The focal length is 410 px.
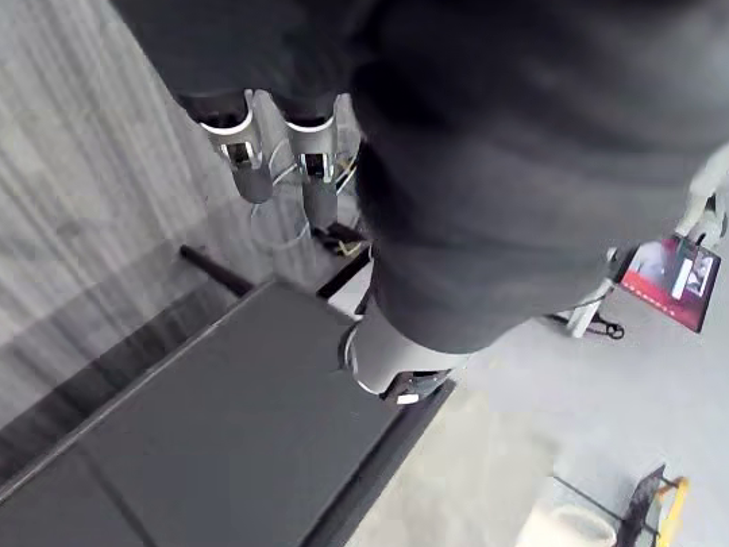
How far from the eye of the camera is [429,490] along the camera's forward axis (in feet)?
1.497

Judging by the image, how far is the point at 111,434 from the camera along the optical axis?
1.710 feet

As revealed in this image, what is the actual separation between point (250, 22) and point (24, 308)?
0.806 metres

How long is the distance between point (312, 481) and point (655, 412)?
0.932 meters

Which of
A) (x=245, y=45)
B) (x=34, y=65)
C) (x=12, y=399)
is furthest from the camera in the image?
(x=12, y=399)

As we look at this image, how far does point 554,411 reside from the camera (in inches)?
39.12

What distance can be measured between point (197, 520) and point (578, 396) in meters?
0.920

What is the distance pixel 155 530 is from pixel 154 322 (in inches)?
20.36

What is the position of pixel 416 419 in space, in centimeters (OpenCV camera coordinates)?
(6.6, 18.6, 51.4)

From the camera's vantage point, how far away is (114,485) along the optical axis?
0.478 meters

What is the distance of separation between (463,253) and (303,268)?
1172 mm

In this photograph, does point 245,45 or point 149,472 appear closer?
point 245,45

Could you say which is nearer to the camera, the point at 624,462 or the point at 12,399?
the point at 12,399

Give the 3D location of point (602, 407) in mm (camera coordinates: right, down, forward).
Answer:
(588, 331, 997)

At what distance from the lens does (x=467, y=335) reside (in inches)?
3.17

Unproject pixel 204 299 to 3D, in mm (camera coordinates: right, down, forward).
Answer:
(-374, 62, 961)

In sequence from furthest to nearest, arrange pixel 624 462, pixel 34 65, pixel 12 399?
pixel 624 462 → pixel 12 399 → pixel 34 65

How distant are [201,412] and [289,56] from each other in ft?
1.820

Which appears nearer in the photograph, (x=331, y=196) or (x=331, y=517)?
(x=331, y=196)

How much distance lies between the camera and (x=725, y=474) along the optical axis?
0.884 metres

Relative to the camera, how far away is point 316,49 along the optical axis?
62mm

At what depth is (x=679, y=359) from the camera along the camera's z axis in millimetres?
1082

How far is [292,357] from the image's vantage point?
1.921 ft
